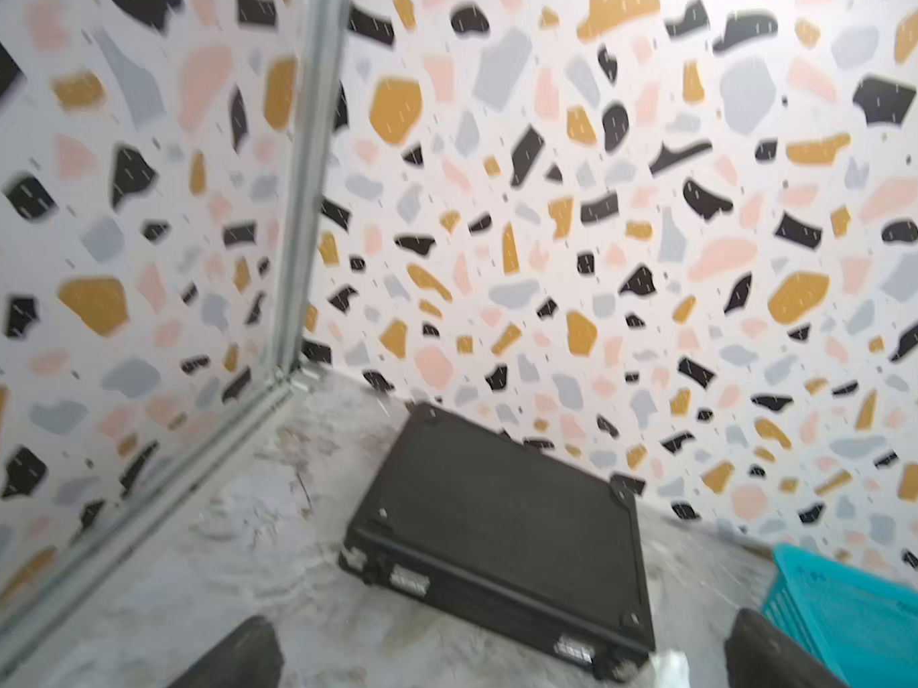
**Question:** please estimate depth for the black case seen at (x=485, y=528)
Report lengths in mm. Answer in JSON.
**Answer:** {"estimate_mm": 417}

**Question:** Please report the left/right offset of the black case seen at (x=485, y=528) from the gripper. Report lengths in mm. Answer in JSON. Count right as positive.
**Answer:** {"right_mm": -16}

